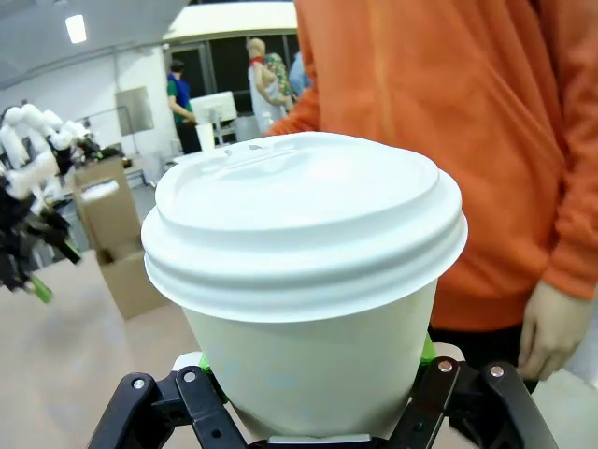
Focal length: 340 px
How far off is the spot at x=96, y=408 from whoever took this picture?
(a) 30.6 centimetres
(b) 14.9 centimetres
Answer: a
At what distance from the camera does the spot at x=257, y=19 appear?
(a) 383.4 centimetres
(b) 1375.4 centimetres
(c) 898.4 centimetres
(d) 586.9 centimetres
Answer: d
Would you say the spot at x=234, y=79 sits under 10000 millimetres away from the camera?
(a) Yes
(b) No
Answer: a
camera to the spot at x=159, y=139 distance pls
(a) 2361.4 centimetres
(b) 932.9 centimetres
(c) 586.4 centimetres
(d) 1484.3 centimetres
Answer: c
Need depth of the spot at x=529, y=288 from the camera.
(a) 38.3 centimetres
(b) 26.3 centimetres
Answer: b
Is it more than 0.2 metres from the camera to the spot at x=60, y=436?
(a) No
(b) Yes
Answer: b
